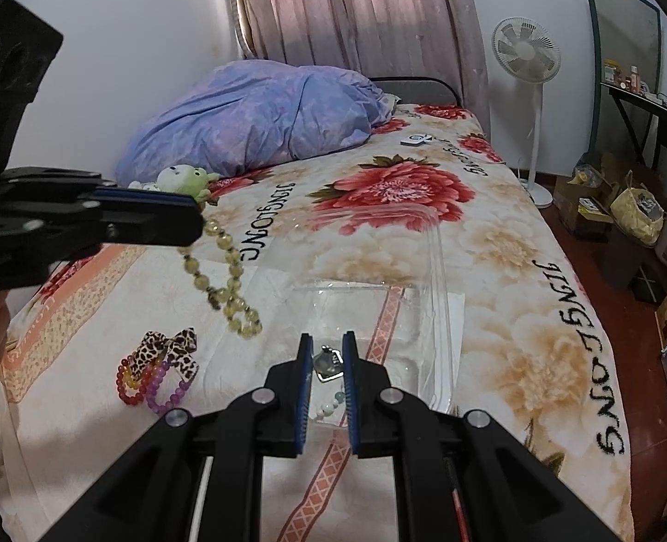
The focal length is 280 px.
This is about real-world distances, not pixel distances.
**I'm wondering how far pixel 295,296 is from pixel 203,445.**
It's about 10.0 inches.

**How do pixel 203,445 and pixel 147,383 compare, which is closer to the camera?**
Pixel 203,445 is in front.

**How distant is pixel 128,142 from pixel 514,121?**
My estimate is 68.0 inches.

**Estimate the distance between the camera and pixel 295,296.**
Depth: 12.4 inches.

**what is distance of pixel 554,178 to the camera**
Maybe 47.9 inches.

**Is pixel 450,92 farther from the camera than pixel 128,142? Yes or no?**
yes

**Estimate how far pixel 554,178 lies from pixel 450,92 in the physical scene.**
Close to 31.3 inches.

